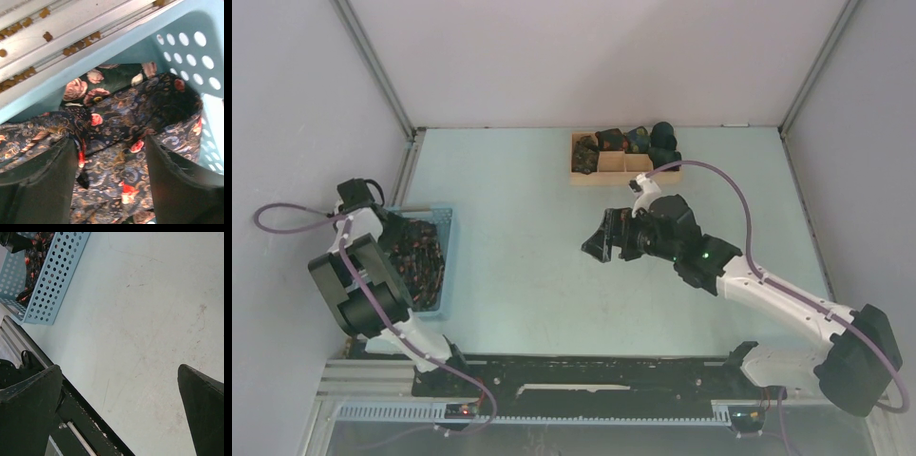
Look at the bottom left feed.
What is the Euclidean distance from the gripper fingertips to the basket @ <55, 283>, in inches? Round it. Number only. 15
